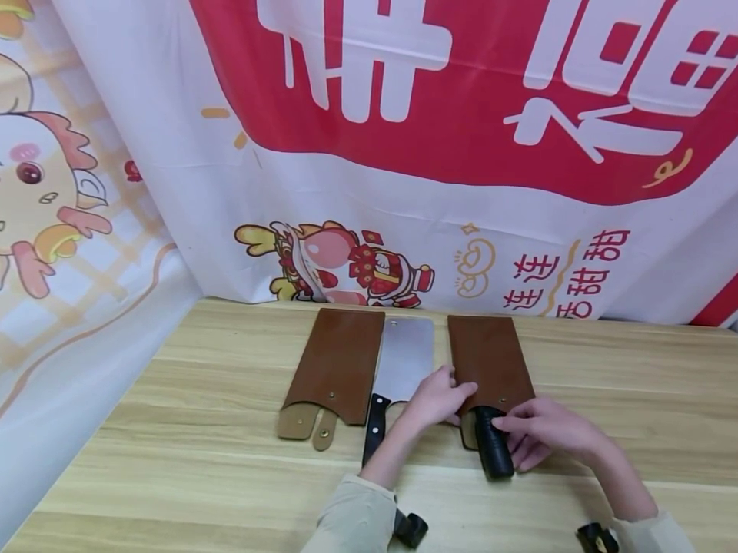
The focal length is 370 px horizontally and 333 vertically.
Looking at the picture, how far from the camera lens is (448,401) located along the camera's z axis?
435mm

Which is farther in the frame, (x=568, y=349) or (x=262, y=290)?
(x=262, y=290)

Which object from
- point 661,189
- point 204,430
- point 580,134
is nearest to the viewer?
point 580,134

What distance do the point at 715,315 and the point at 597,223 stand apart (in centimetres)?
36.4

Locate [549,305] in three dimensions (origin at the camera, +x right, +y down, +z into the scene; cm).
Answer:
(32.8, 5.9, 63.4)

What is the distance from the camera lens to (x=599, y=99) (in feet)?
1.252

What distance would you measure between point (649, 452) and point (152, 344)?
2.495 feet

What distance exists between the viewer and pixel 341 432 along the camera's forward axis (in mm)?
514

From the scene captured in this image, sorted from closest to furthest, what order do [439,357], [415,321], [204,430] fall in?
1. [204,430]
2. [439,357]
3. [415,321]

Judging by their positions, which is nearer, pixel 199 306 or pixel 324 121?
pixel 324 121

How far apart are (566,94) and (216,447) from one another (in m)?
0.651

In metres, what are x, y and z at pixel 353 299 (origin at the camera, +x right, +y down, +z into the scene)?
(-0.028, 0.047, 0.704)

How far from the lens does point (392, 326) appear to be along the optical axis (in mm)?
659

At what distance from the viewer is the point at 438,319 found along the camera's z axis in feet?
2.178

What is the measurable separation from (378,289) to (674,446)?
524 millimetres

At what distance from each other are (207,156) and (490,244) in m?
0.431

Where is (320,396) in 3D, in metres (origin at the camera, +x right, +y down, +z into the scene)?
(-0.068, 0.194, 0.553)

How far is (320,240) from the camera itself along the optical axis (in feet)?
1.984

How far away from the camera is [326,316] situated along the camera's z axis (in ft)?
2.473

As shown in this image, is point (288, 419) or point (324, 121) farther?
point (288, 419)

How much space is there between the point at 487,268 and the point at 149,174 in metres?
0.515

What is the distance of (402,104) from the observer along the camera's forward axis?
1.391ft

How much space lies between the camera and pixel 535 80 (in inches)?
15.28
